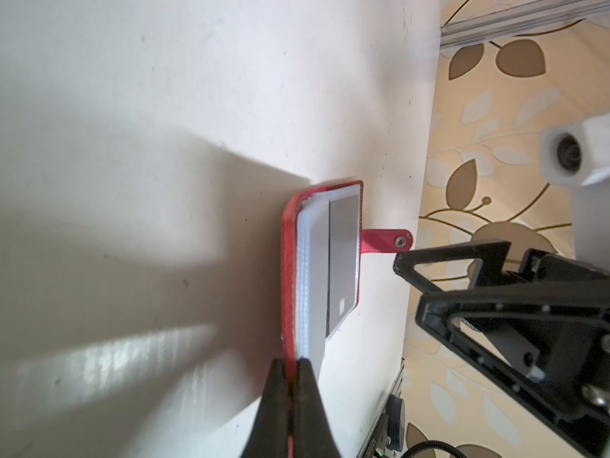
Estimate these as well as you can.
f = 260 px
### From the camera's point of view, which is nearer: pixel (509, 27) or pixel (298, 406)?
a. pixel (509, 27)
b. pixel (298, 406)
b.

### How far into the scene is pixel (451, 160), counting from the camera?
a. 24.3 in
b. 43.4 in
a.

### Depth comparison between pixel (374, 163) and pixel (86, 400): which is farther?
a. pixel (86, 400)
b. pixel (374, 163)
b.

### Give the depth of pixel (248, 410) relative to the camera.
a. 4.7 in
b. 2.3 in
a.

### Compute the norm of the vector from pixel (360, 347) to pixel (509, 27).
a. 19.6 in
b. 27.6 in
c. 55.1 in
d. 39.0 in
b.

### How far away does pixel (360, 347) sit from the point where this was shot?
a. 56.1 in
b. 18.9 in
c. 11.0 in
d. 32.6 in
c.

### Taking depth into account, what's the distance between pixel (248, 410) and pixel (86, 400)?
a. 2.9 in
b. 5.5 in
a.

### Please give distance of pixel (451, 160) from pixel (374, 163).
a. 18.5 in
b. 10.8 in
a.

